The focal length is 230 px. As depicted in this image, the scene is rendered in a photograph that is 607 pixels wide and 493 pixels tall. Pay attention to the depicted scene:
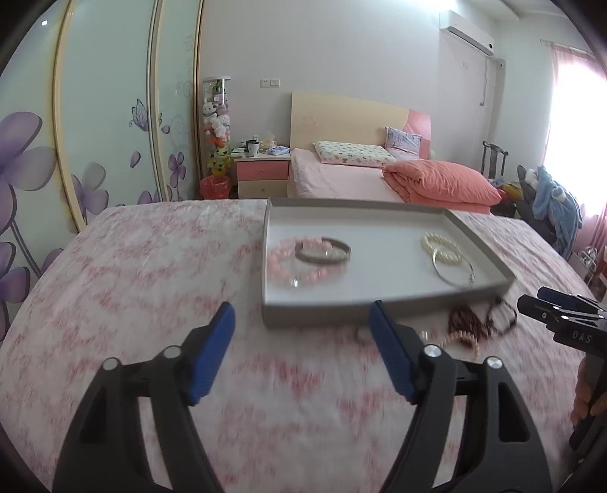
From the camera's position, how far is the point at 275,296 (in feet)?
0.737

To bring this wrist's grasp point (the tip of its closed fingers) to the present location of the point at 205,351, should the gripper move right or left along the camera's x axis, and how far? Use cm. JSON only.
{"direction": "left", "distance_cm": 3.4}

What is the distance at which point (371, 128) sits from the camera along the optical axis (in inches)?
77.81

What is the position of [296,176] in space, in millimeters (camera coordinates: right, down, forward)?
(-42, -492, 1563)

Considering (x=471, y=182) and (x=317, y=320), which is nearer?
(x=317, y=320)

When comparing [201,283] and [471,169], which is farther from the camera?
[471,169]

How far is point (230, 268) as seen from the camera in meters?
0.258

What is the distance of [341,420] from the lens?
13.0 centimetres

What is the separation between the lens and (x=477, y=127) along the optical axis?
2.041 meters

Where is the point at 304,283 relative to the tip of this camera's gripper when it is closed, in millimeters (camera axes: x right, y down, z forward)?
(3, 3, 112)

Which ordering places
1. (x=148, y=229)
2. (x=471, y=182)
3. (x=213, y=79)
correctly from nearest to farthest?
(x=148, y=229), (x=471, y=182), (x=213, y=79)

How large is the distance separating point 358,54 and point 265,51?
0.866m

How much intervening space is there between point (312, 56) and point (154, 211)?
2100mm

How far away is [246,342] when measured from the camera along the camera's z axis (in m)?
0.182

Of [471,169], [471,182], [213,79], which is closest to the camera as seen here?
[471,182]

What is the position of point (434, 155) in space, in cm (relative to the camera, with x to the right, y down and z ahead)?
(146.9, -102.7, 215.8)

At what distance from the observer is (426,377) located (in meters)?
0.059

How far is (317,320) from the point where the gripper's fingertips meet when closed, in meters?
0.068

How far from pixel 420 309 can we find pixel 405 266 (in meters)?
0.085

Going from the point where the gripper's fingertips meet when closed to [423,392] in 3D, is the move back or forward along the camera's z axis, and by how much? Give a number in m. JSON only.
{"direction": "back", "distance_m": 0.077}

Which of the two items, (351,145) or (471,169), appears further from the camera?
(351,145)

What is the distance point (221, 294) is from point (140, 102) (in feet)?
4.417

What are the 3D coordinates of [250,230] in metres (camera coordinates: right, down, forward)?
(-0.074, -0.025, 0.330)

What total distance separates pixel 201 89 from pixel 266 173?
1046mm

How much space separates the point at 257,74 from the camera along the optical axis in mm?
1647

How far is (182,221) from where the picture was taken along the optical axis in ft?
1.112

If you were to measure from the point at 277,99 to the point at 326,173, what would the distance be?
972 millimetres
